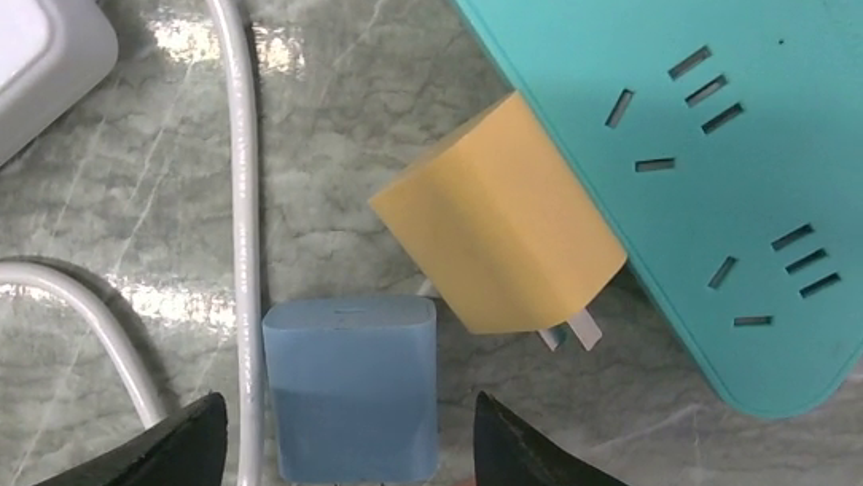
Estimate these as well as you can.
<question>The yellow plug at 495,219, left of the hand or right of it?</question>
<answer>Right.</answer>
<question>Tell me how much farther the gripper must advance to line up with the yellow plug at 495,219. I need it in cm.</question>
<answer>1.3 centimeters.</answer>
